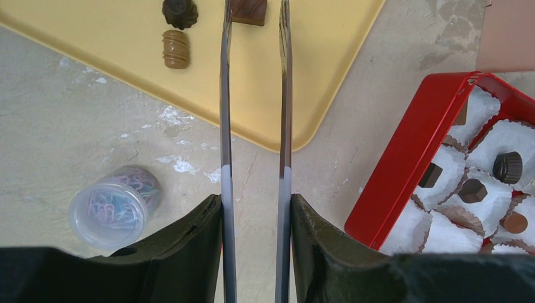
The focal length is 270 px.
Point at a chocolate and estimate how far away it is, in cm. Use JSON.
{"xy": [186, 19], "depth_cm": 23.0}
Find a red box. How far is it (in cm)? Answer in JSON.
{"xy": [441, 97], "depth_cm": 24.4}
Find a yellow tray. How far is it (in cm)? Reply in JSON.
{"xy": [105, 31], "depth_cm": 23.2}
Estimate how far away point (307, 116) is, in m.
0.271
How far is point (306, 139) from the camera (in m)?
0.268
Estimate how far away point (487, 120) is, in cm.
27.9
